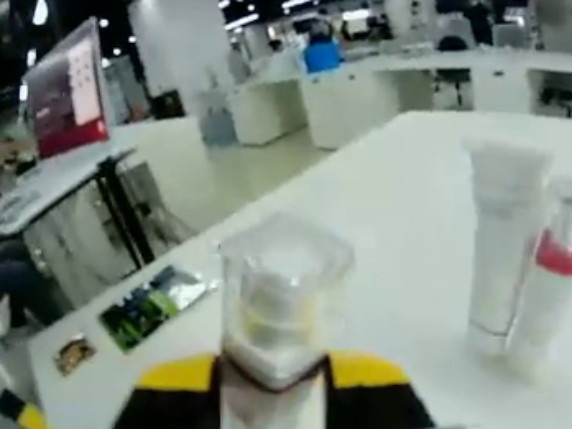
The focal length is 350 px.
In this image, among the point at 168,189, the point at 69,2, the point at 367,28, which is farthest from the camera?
the point at 367,28

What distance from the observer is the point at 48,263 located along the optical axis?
60.36 inches

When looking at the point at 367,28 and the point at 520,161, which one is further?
the point at 367,28

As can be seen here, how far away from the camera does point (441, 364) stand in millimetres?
261

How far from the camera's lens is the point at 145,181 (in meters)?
1.942

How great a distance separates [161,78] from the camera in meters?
4.351

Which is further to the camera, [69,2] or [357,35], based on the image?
[357,35]

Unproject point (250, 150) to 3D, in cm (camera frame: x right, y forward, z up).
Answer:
(-39.6, 380.8, 72.0)

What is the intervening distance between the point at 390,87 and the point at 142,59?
3754mm

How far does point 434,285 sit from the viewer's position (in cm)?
35.1

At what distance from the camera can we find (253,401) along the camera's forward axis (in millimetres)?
99

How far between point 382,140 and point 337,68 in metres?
2.431

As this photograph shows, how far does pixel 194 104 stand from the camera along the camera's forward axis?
4387 mm

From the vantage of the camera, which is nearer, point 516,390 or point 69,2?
point 516,390

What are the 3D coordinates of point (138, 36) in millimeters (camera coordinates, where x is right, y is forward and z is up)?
(-2153, 4243, 2605)

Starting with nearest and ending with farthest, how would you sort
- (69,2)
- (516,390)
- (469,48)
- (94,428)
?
(516,390)
(94,428)
(469,48)
(69,2)

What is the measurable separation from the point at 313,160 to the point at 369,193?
2.472m

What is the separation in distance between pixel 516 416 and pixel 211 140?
457.4 centimetres

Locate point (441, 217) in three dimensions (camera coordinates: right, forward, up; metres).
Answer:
(0.224, 0.462, -0.006)

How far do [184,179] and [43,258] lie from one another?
994 millimetres

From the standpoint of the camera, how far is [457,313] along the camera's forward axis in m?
0.306

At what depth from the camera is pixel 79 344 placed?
1.248ft

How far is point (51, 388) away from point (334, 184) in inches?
22.85
